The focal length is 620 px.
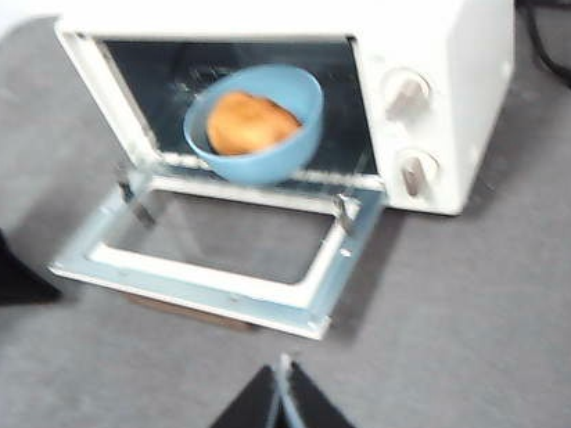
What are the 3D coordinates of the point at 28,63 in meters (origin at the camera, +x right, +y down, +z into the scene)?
(-0.411, -0.241, 1.025)

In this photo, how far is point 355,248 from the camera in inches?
20.80

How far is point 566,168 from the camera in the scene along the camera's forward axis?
0.584 metres

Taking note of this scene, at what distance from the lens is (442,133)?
483 millimetres

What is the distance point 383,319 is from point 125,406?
0.231 metres

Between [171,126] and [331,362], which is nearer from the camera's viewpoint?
[331,362]

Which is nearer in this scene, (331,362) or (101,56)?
(331,362)

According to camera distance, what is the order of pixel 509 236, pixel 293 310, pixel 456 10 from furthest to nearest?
pixel 509 236, pixel 293 310, pixel 456 10

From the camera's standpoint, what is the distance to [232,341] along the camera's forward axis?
544mm

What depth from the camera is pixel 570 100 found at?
646 mm

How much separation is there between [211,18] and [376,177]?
192 millimetres

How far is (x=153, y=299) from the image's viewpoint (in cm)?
59.9

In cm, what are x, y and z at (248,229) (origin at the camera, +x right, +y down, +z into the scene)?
(-3.8, 1.6, 63.9)

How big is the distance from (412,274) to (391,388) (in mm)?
112

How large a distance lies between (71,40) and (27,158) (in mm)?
294

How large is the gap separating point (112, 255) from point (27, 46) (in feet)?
2.054

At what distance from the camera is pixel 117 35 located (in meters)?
0.559

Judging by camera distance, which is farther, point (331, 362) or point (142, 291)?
point (142, 291)

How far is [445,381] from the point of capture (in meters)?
0.465

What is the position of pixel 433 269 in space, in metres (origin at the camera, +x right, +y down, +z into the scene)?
(0.129, 0.048, 0.543)

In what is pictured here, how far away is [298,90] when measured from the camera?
1.764 feet

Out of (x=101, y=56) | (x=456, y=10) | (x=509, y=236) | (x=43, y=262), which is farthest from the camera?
(x=43, y=262)

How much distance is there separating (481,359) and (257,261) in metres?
0.232
